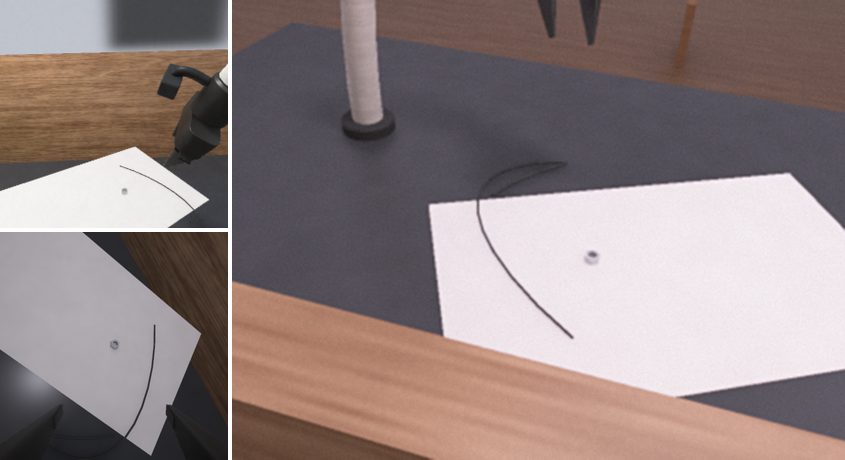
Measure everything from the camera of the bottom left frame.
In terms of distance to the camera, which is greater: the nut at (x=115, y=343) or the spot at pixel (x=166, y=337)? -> spot at pixel (x=166, y=337)
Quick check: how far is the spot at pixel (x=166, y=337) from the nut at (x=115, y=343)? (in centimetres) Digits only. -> 16
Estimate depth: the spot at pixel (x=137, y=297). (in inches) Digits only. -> 19
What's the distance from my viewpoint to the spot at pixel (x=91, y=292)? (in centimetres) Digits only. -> 43
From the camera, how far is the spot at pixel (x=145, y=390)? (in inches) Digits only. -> 16
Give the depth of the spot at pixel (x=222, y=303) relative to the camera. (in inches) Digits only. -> 25
